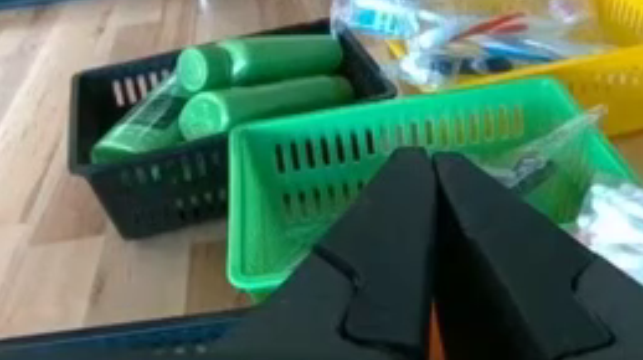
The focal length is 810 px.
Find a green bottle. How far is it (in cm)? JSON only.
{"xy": [227, 108], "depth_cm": 37.5}
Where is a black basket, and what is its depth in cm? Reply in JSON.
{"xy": [160, 189], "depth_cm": 37.9}
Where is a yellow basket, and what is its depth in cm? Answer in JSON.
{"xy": [629, 78], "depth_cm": 40.5}
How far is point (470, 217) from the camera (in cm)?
8.4
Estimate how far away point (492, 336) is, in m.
0.074
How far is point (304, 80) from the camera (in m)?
0.413
